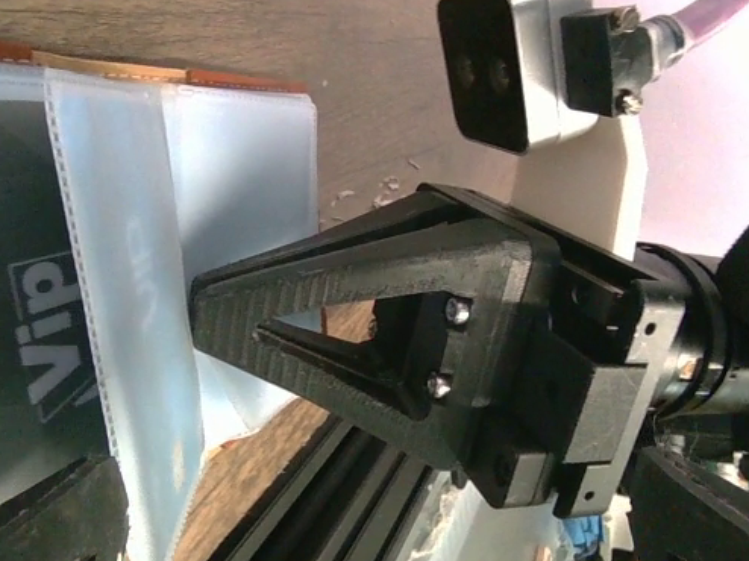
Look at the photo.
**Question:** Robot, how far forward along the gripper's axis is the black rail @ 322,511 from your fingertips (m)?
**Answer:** 0.102m

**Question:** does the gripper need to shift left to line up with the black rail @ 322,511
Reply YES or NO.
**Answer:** YES

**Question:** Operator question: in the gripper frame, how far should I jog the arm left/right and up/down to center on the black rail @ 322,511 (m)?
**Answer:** left: 0.022m, down: 0.113m

